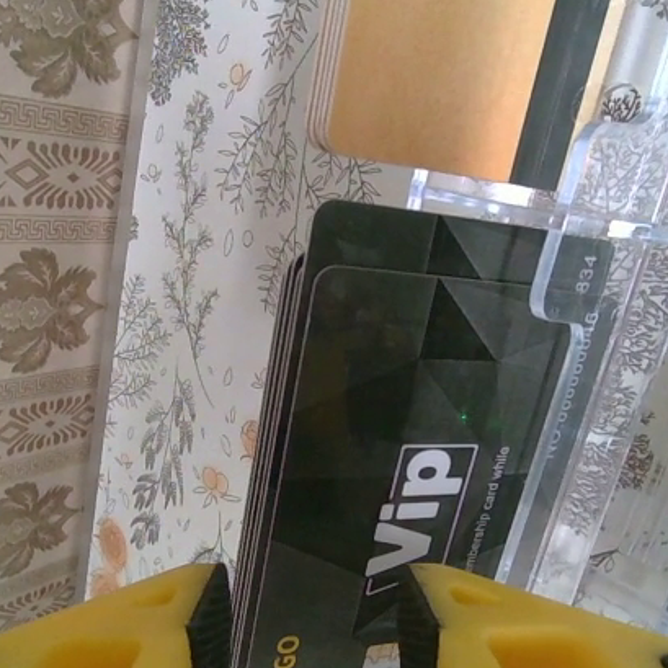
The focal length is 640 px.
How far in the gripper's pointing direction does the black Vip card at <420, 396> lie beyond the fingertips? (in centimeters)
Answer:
The black Vip card at <420, 396> is 1.7 cm ahead.
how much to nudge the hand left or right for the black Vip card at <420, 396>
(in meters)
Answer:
About 0.017 m to the right, I think.
